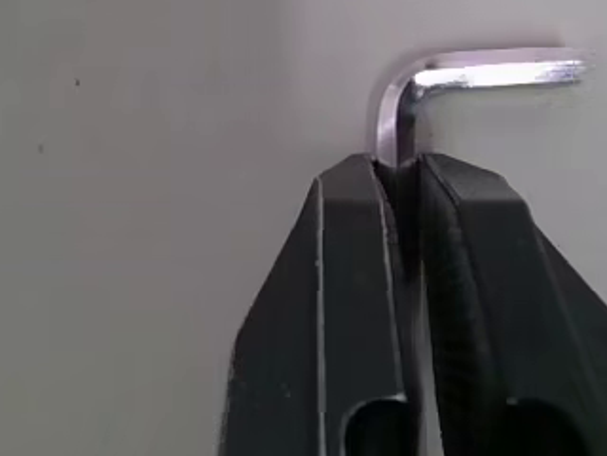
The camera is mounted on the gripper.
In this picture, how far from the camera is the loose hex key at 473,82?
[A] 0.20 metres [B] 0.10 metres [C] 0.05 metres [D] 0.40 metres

B

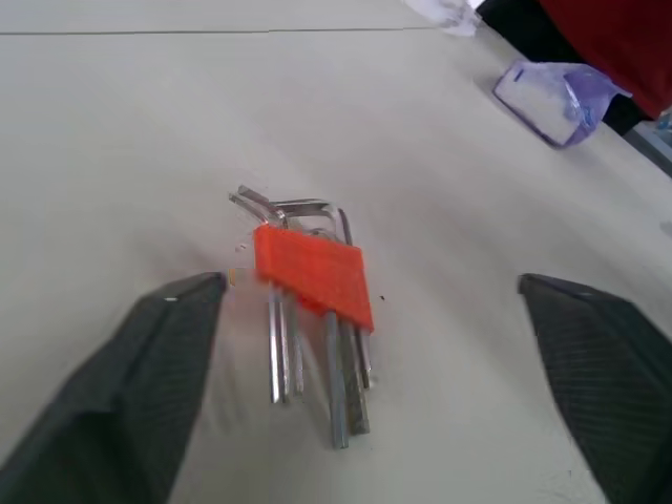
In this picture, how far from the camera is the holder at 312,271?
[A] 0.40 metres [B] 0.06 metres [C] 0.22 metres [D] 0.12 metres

D

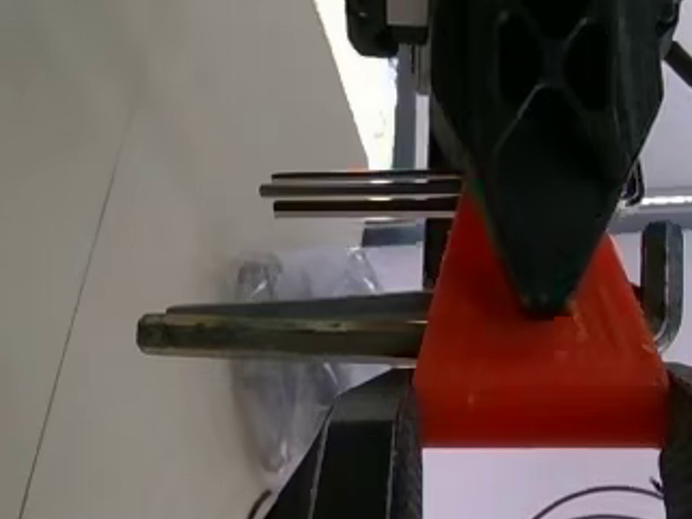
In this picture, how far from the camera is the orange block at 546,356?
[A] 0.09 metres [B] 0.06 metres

A

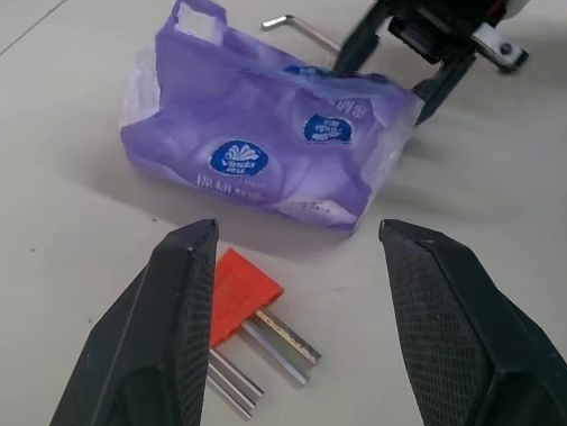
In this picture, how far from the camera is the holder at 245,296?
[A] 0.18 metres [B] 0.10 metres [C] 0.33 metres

A

